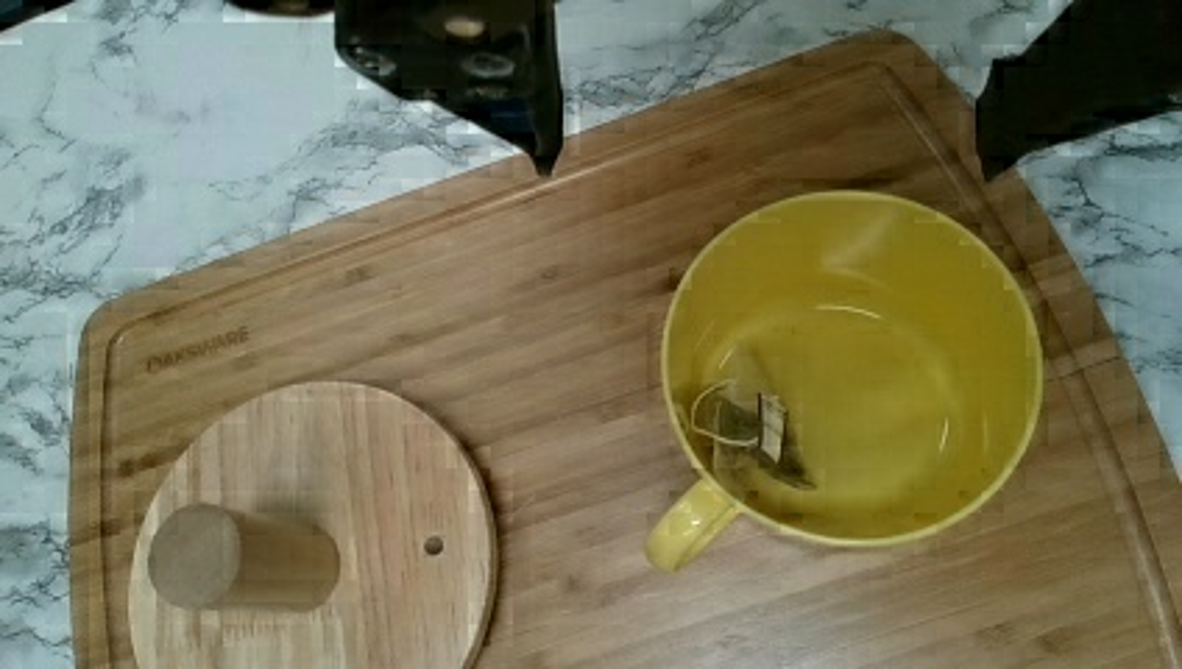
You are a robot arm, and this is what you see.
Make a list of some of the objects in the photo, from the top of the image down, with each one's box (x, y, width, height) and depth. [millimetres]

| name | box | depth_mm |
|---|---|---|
| wooden cutting board | [72, 33, 1110, 636] | 366 |
| yellow mug | [647, 192, 396, 379] | 317 |
| tea bag | [691, 346, 123, 145] | 296 |
| round wooden lid | [128, 382, 368, 287] | 321 |

